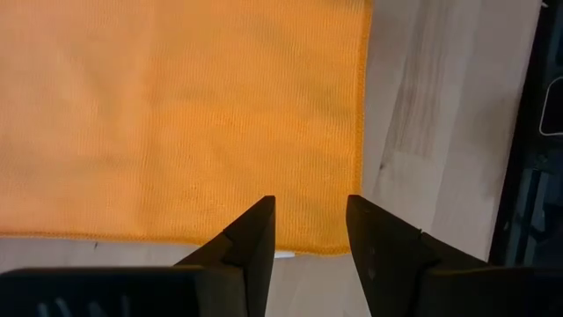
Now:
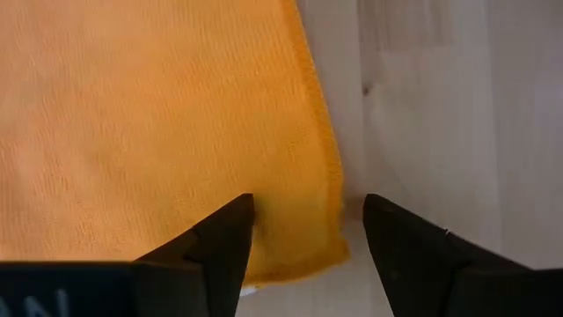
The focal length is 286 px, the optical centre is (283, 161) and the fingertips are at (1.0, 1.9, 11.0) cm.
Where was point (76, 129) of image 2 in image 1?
[212, 130]
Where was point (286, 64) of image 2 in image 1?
[349, 136]
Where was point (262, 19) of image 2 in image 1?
[344, 109]
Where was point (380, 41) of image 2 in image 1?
[396, 145]
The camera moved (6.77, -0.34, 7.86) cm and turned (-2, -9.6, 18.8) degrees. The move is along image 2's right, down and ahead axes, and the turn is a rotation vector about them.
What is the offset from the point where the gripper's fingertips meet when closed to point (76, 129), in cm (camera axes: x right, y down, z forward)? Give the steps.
In image 1: (212, 130)
Lens distortion: small
Corrected for the turn = (212, 130) rotated by (2, 9.6, -18.8) degrees = (253, 137)
Shift in x = 253 − 76 = 177 px
Pixels from centre = 253 − 283 = -30 px
Depth = (focal length × move right − pixels from centre × move ahead) / shift = (286 × 6.77 − (-30) × 7.86) / 177 = (1936.22 − (-235.8)) / 177 = 2172.02 / 177 = 12.3 cm
Right of the camera = (x − centre x) × depth / focal length = (76 − 283) × 12.3 / 286 = -8.9 cm
Down from the camera = (y − centre y) × depth / focal length = (129 − 161) × 12.3 / 286 = -1.4 cm
Offset = (right, down, depth) − fingertips = (-8.9, -1.4, 12.3) − (1.0, 1.9, 11.0) = (-9.9, -3.3, 1.3) cm
Between the fingers? no
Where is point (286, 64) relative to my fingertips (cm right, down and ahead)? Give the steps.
In image 1: (349, 136)
Lens distortion: small
Corrected for the turn = (349, 136) rotated by (2, 9.6, -18.8) degrees = (387, 95)
Shift in x = 387 − 286 = 101 px
Pixels from centre = 387 − 283 = 104 px
Depth = (focal length × move right − pixels from centre × move ahead) / shift = (286 × 6.77 − 104 × 7.86) / 101 = (1936.22 − 817.44) / 101 = 1118.78 / 101 = 11.1 cm
Right of the camera = (x − centre x) × depth / focal length = (286 − 283) × 11.1 / 286 = 0.1 cm
Down from the camera = (y − centre y) × depth / focal length = (64 − 161) × 11.1 / 286 = -3.8 cm
Offset = (right, down, depth) − fingertips = (0.1, -3.8, 11.1) − (1.0, 1.9, 11.0) = (-0.9, -5.7, 0.1) cm
Between the fingers? no
